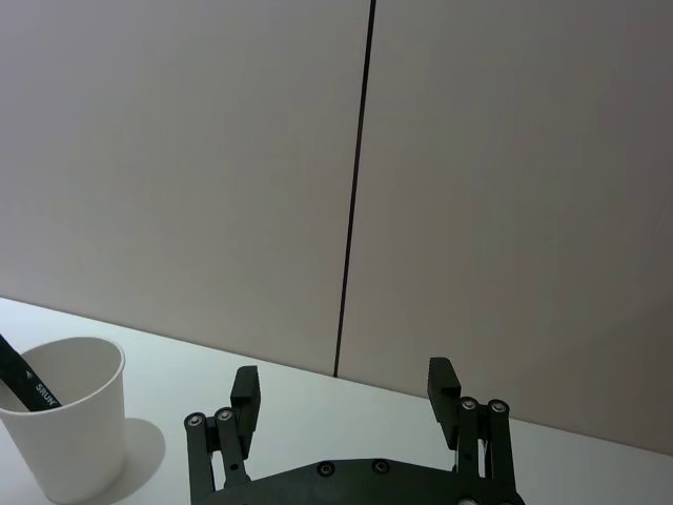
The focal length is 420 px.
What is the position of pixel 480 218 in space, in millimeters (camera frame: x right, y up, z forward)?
(129, 31, 368)

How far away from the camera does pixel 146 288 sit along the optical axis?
1.699 ft

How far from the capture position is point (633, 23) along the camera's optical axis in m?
0.284

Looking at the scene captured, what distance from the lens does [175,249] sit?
480 millimetres

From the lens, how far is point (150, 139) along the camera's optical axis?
1.407 ft

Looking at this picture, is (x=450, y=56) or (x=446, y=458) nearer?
(x=450, y=56)

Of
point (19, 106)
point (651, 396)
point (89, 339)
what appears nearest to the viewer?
point (89, 339)

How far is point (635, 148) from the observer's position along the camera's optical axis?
0.313 m

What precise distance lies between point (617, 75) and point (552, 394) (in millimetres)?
300

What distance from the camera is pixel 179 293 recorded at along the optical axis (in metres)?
0.506

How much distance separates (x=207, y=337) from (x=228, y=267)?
0.113 meters

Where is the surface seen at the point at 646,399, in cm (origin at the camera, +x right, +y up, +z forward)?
(29.9, -14.1, 39.4)

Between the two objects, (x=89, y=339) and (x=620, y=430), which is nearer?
(x=89, y=339)

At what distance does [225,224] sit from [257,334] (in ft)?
0.459

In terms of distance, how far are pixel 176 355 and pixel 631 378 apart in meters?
0.495

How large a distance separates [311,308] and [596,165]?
0.299 metres

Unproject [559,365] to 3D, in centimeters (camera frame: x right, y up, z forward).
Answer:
(22.2, -11.1, 40.5)

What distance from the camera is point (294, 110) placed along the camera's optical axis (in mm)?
376

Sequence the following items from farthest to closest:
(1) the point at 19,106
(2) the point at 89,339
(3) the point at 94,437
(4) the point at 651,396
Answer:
(1) the point at 19,106 > (4) the point at 651,396 > (2) the point at 89,339 > (3) the point at 94,437

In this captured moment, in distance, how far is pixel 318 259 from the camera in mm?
432

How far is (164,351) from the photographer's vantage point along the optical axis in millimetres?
519

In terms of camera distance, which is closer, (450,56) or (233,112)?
(450,56)

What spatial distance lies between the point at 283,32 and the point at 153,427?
0.393 metres
